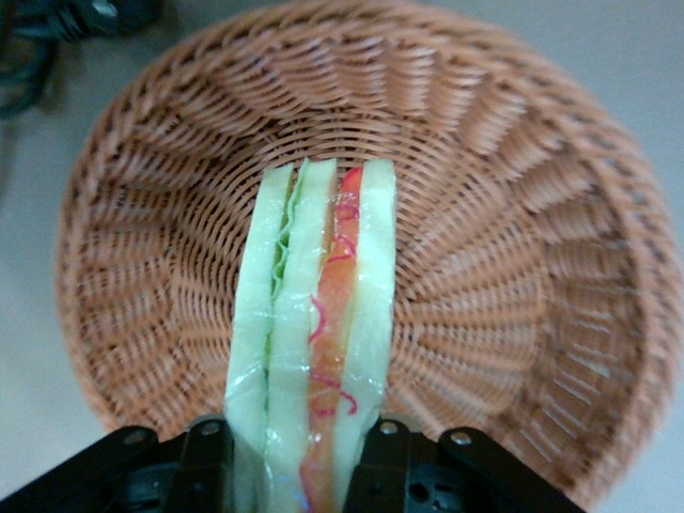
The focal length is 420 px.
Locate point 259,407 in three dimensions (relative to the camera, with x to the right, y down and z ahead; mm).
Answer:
(-26, 44, 126)

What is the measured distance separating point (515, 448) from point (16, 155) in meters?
0.340

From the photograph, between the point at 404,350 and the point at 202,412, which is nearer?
the point at 404,350

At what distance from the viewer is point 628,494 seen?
0.255 meters

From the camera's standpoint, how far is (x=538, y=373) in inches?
8.93

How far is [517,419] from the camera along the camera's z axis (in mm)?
233

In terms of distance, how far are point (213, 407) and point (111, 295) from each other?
0.094m

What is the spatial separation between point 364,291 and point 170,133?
0.418ft

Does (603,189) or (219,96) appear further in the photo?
(219,96)

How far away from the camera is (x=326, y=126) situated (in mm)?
209

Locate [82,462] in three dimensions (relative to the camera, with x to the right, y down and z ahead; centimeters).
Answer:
(-6.5, 5.0, 10.3)

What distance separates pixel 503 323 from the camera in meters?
0.220

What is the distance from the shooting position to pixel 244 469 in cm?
11.6

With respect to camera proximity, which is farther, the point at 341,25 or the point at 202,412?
the point at 202,412

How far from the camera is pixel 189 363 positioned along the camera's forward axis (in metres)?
0.264

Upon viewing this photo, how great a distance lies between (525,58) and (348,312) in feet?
0.370

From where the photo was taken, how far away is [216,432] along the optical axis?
0.115 m

